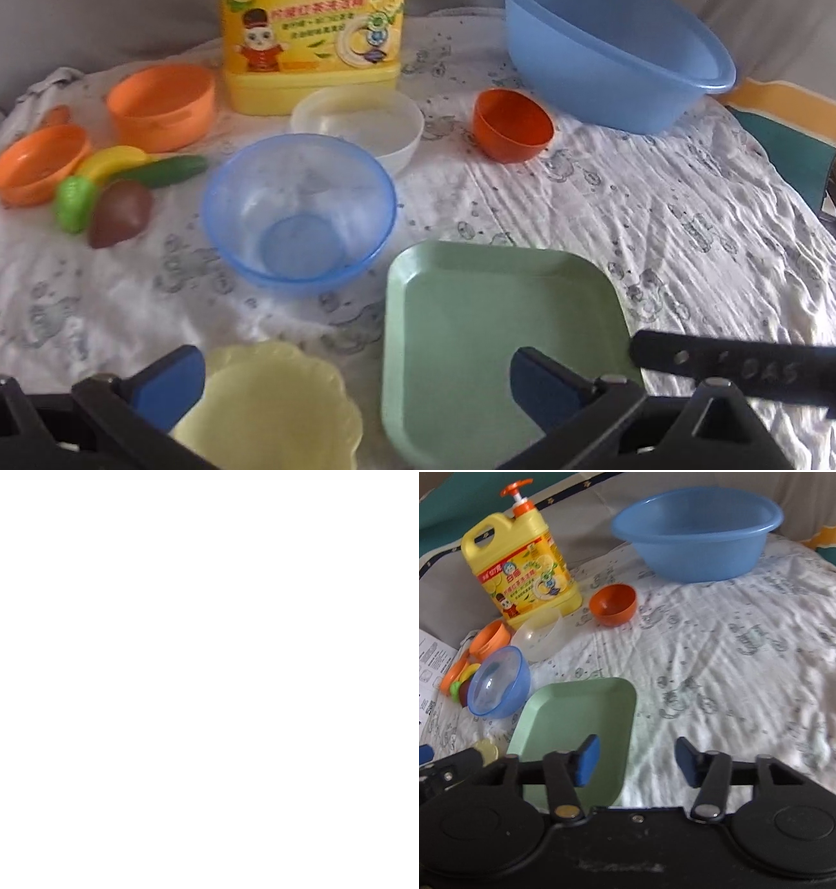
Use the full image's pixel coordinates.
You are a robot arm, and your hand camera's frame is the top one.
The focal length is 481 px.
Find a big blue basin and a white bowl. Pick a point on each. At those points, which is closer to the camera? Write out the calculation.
Big blue basin: at (610, 32), depth: about 49.6 cm
White bowl: at (361, 127), depth: about 37.9 cm
Depths: 37.9 < 49.6
Closer to the camera: white bowl
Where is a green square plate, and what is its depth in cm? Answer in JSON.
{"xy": [499, 342], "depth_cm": 24.8}
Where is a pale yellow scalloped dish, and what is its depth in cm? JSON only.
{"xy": [274, 414], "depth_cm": 21.1}
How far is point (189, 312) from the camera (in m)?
0.254
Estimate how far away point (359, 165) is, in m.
0.281
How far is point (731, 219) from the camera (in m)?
0.323
